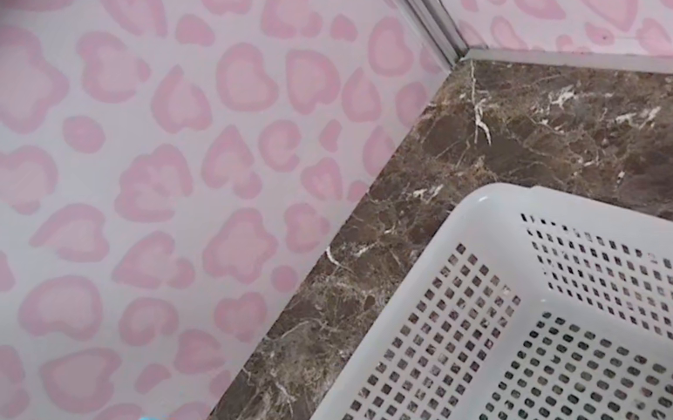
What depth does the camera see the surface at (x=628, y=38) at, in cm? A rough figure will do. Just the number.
58
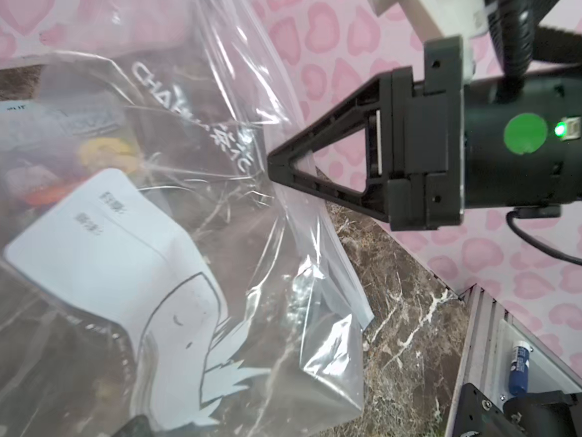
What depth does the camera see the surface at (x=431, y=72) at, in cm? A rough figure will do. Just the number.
12
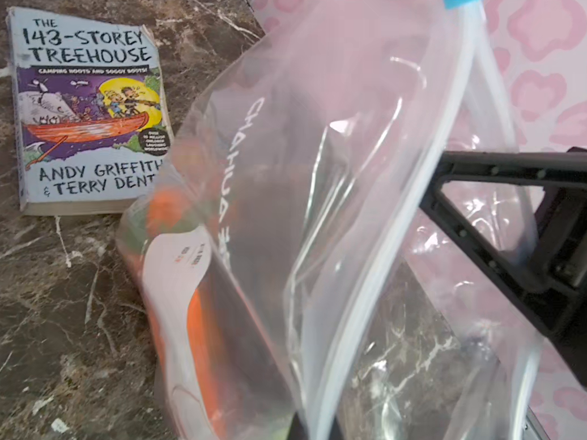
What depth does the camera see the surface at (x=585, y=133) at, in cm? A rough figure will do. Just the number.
47
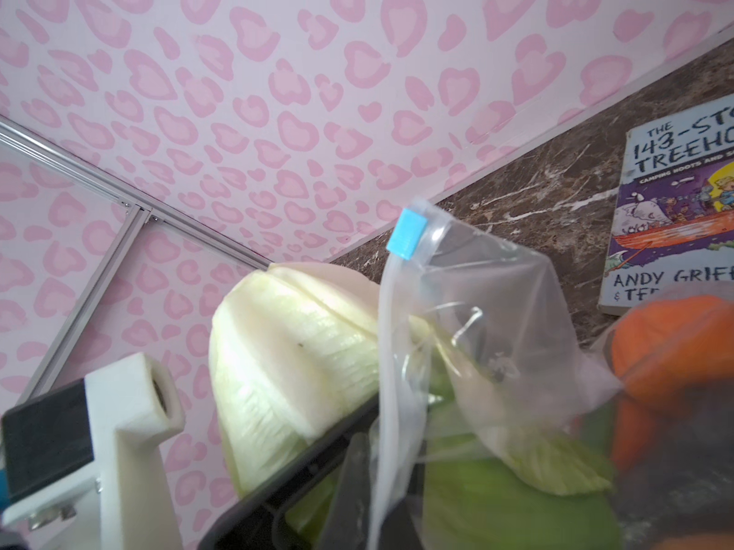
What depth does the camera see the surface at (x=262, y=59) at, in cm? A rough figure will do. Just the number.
44
